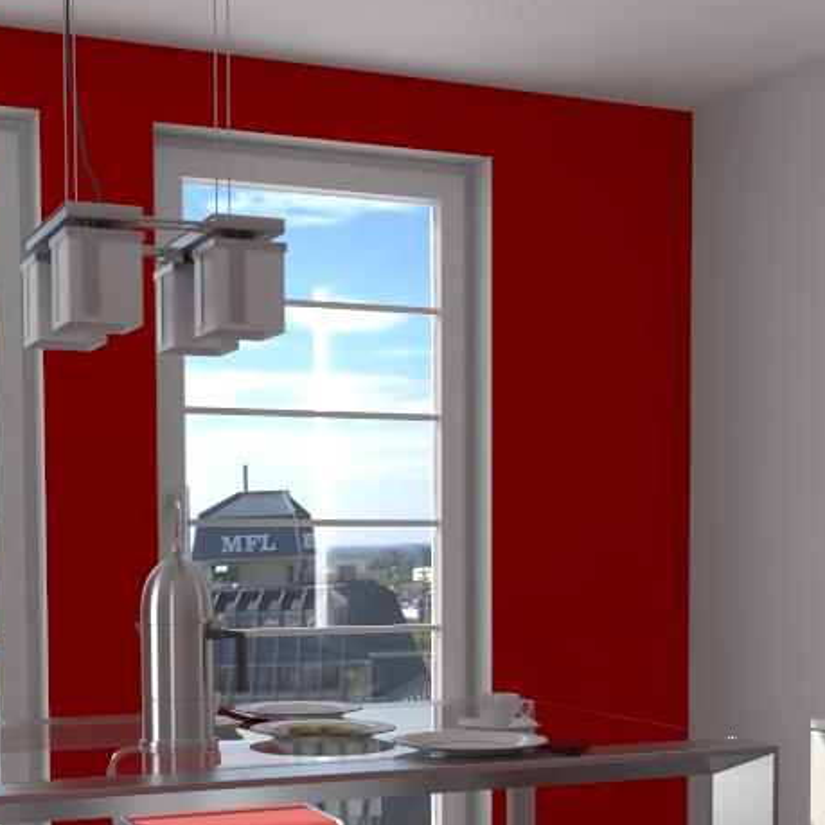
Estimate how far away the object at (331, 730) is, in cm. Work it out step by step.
Endpoints: (253, 731), (394, 726)
True size ≈ 20.9 cm
Apparent size = sqrt((394 - 253)^2 + (731 - 726)^2) = 141 px
Focal length ≈ 1590 px
Depth = focal length * true size / apparent size = 1590 * 20.9 / 141 = 235.7 cm
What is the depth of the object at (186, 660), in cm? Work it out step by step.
Endpoints: (174, 546), (180, 747)
True size ≈ 28.8 cm
Apparent size = sqrt((180 - 174)^2 + (747 - 546)^2) = 201 px
Depth = focal length * true size / apparent size = 1590 * 28.8 / 201 = 227.8 cm
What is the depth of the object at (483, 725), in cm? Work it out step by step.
Endpoints: (458, 721), (537, 724)
True size ≈ 12.0 cm
Apparent size = sqrt((537 - 458)^2 + (724 - 721)^2) = 79 px
Depth = focal length * true size / apparent size = 1590 * 12.0 / 79 = 241.5 cm
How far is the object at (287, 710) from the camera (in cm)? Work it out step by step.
Endpoints: (231, 710), (356, 710)
True size ≈ 20.9 cm
Apparent size = 356 - 231 = 125 px
Depth = focal length * true size / apparent size = 1590 * 20.9 / 125 = 265.8 cm
